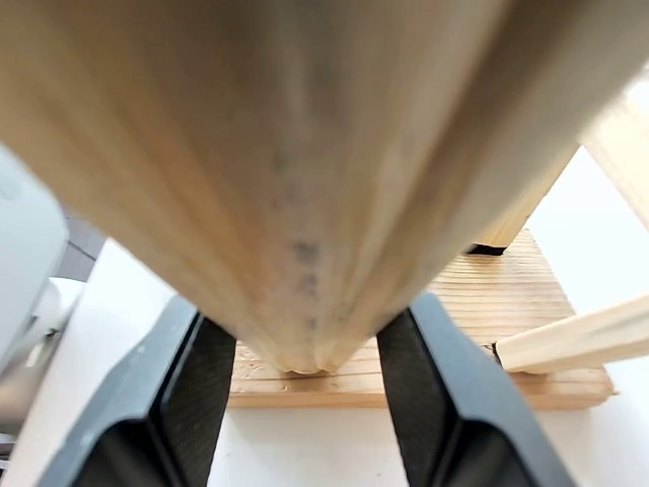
### what is distance of pixel x=415, y=185 to the camera
A. 4.3 centimeters
B. 7.8 centimeters
A

### How far away from the viewer does pixel x=266, y=191 sit?
A. 5.9 centimeters
B. 4.1 centimeters
B

### What depth would a depth sensor at the camera report for pixel x=626, y=76?
A. 1.7 centimeters
B. 3.4 centimeters
C. 14.0 centimeters
D. 6.9 centimeters
B

### Let me know the depth of pixel x=37, y=341.
A. 7.3 centimeters
B. 33.0 centimeters
C. 19.9 centimeters
D. 12.1 centimeters
C

### What's the distance to pixel x=471, y=290 from the camera position?
A. 8.8 centimeters
B. 41.7 centimeters
C. 19.2 centimeters
C

